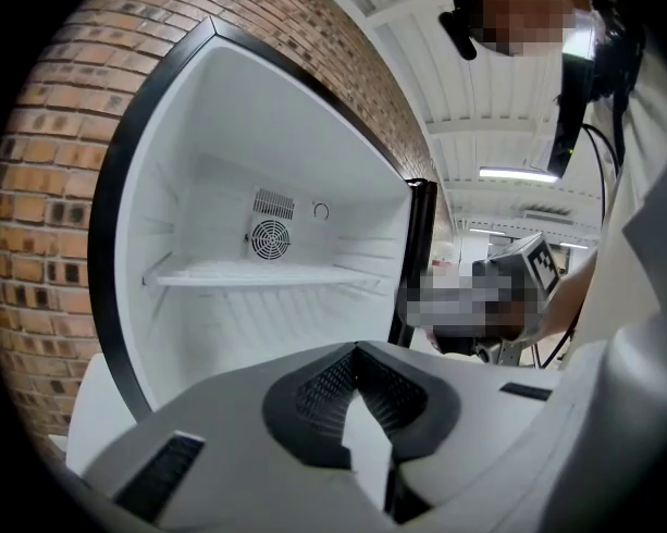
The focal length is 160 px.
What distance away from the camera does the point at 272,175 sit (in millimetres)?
287

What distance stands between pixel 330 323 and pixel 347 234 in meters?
0.24

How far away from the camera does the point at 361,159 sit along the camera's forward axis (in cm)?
21.3

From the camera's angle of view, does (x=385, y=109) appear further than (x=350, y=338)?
Yes

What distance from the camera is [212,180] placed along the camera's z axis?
0.23 m

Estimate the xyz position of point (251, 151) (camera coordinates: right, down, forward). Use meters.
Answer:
(-0.132, -0.177, 0.212)

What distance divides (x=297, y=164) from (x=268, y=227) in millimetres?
137

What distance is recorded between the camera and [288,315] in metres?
0.40

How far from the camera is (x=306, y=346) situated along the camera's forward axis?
1.423 ft

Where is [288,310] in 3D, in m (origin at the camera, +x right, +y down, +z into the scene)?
(-0.110, 0.108, 0.394)

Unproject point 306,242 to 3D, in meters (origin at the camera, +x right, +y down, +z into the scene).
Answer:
(-0.067, -0.059, 0.395)

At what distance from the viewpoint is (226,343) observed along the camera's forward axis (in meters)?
0.30

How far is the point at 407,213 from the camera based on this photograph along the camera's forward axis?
0.30 meters

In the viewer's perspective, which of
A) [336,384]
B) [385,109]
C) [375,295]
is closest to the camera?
[336,384]

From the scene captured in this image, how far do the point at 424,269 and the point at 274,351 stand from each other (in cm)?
39.6

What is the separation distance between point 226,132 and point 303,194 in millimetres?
208

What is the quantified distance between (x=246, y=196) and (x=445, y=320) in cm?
35.8

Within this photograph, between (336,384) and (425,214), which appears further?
(425,214)

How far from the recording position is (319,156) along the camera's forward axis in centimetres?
21.9

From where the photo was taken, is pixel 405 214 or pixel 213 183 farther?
pixel 405 214

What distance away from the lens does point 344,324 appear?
393mm

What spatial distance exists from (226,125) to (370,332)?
1.415ft

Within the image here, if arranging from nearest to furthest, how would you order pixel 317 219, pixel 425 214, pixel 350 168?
pixel 350 168, pixel 425 214, pixel 317 219
